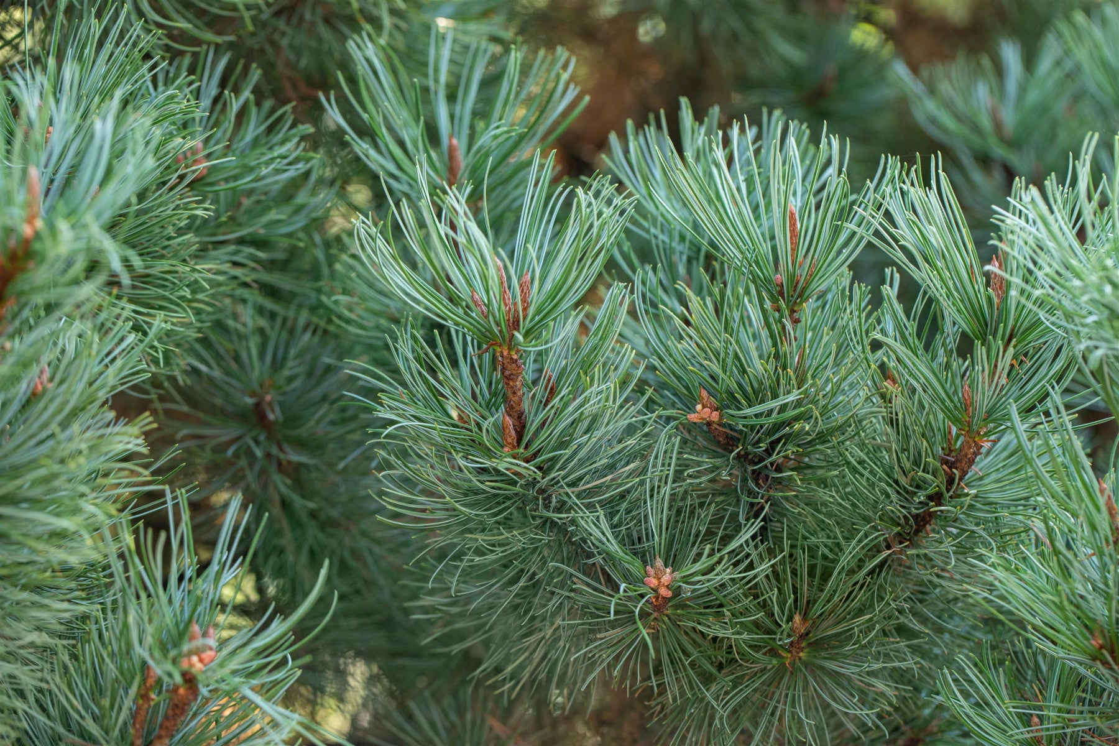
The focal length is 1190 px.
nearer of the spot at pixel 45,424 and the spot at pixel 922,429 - the spot at pixel 45,424
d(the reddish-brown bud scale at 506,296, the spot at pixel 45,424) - 14 cm
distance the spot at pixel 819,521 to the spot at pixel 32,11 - 38 cm
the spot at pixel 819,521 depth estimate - 44 cm
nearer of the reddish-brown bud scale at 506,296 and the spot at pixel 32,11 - the reddish-brown bud scale at 506,296
